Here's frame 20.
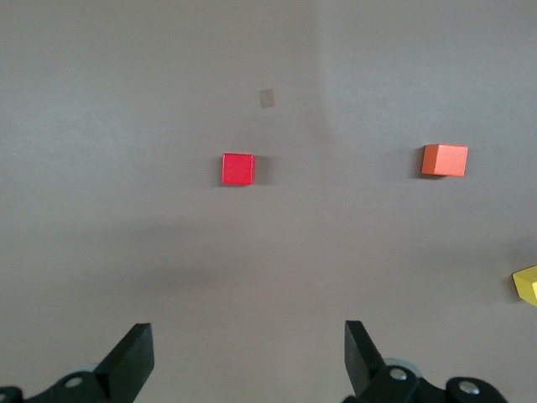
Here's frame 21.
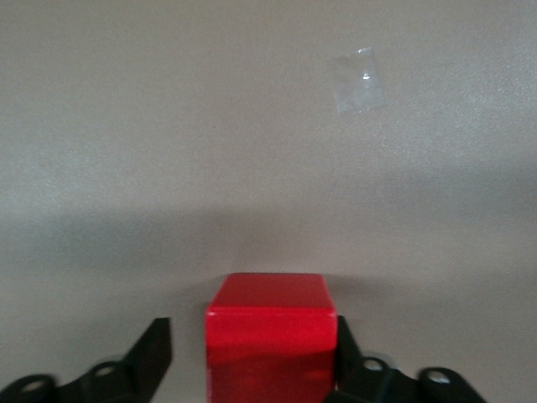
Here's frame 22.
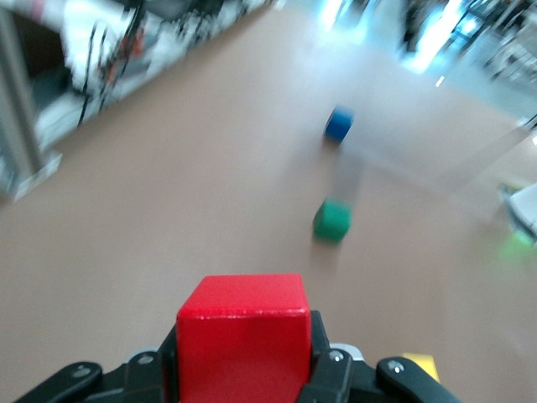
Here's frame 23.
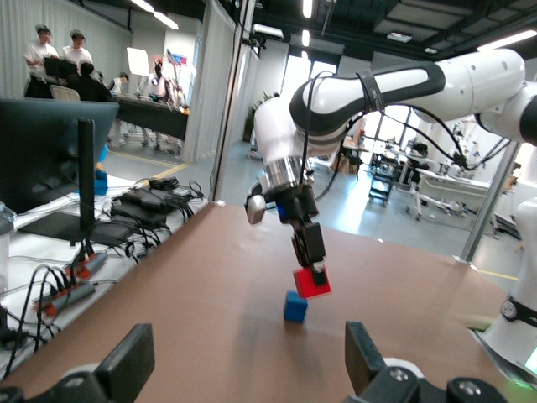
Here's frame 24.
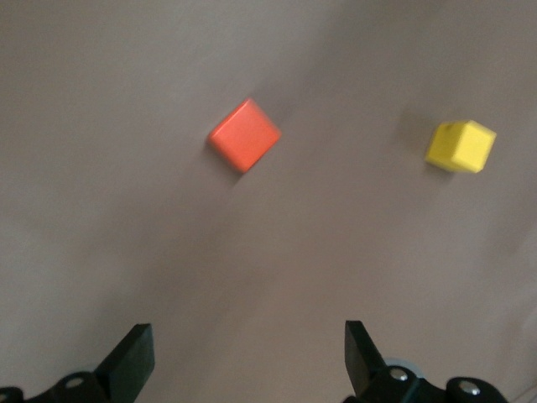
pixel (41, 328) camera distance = 33.2 cm
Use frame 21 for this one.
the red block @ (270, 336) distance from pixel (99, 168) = 11.8 cm
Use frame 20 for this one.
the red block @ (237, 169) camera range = 53.2 cm
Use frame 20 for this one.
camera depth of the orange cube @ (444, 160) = 51.9 cm
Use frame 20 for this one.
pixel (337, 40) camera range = 53.8 cm
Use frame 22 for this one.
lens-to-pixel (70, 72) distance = 60.8 cm
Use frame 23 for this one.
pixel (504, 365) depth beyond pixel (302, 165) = 21.6 cm
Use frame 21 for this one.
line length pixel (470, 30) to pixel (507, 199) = 8.4 cm
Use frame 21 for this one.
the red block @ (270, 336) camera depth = 12.3 cm
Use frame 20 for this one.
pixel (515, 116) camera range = 54.9 cm
